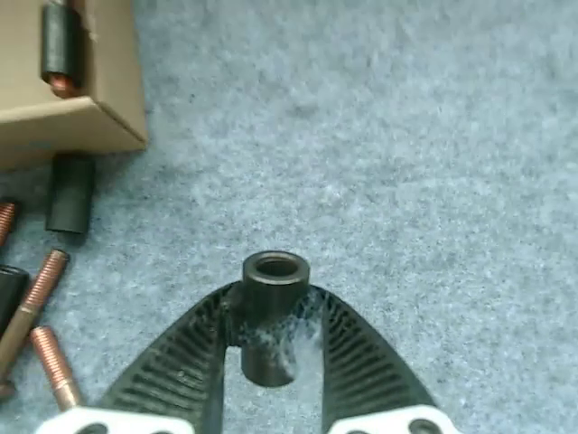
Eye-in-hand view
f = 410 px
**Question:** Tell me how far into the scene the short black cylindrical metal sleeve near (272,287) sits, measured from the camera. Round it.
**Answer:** About 4 inches.

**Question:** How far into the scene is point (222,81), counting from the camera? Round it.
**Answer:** It's roughly 8 inches from the lens.

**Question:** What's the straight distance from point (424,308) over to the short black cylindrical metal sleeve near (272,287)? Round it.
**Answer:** Somewhere around 4 inches.

